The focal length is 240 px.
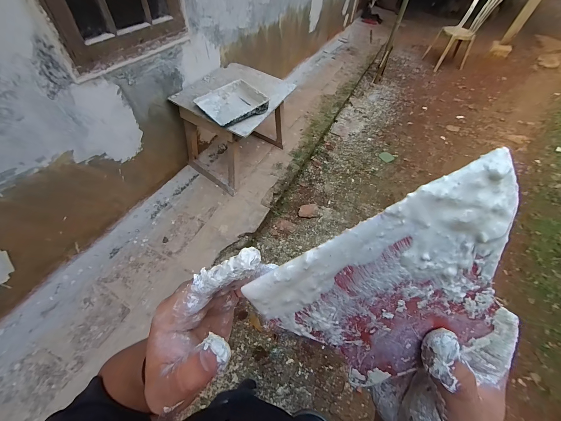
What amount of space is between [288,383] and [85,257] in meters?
1.272

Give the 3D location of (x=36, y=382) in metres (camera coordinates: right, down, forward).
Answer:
(-1.048, 0.739, 1.012)

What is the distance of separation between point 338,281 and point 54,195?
1413 millimetres

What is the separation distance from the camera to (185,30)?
4.357ft

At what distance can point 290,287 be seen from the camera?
111mm

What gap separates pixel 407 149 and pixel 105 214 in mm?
2540

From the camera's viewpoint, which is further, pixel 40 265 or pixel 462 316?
pixel 40 265

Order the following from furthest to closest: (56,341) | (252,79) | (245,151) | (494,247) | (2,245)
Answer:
(245,151), (252,79), (56,341), (2,245), (494,247)

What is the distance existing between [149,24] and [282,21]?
152.3 centimetres

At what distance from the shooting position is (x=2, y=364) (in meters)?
1.025

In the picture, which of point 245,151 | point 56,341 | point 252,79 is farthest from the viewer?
point 245,151

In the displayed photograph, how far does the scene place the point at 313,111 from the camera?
2430mm

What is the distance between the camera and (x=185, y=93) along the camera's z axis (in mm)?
1431

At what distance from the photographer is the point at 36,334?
109.3 centimetres

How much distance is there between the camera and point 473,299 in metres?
0.116

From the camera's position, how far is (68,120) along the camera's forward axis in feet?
3.242

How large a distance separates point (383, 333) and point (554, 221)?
2.733 meters

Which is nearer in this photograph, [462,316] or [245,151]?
[462,316]

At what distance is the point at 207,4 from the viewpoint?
139.8cm

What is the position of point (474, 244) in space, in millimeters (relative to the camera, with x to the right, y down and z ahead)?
(86, 15, 104)

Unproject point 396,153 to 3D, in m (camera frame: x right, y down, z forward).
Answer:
(1.134, -0.553, 2.291)

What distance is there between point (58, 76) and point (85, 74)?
9.4 centimetres

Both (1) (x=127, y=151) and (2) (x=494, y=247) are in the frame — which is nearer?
(2) (x=494, y=247)
